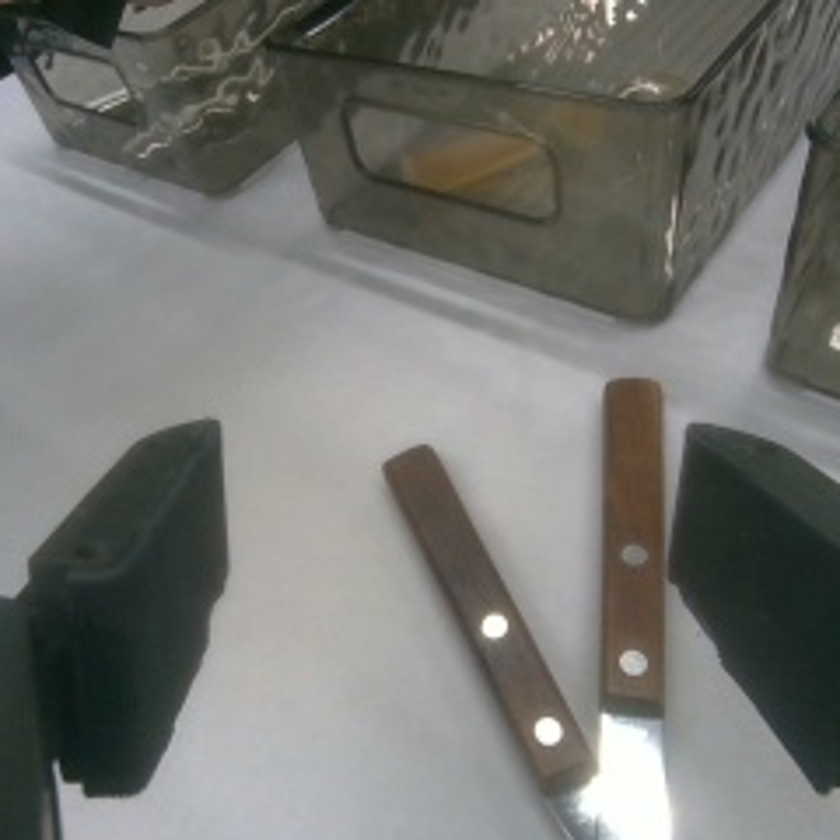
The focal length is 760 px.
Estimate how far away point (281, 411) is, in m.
0.25
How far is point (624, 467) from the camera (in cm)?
20.1
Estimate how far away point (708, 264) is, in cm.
25.9
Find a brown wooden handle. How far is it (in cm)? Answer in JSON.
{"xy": [544, 726], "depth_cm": 16.2}
